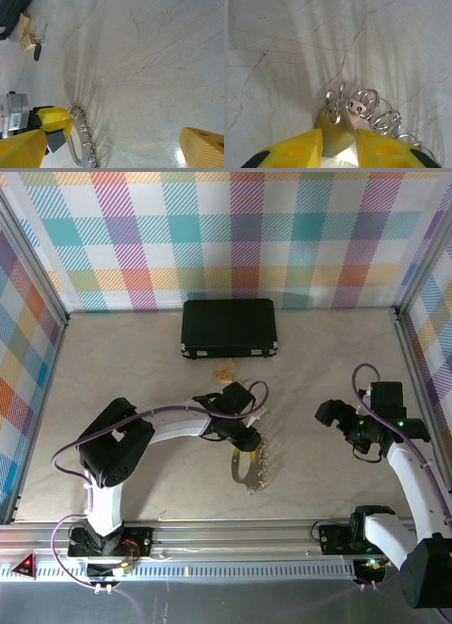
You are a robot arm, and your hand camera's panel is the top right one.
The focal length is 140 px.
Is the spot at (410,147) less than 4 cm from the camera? no
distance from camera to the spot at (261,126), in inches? about 3.5 in
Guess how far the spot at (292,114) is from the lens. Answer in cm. about 9.4 cm
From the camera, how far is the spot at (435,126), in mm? about 133 mm
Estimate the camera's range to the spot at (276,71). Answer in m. about 0.090 m
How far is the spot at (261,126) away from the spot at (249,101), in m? about 0.018 m
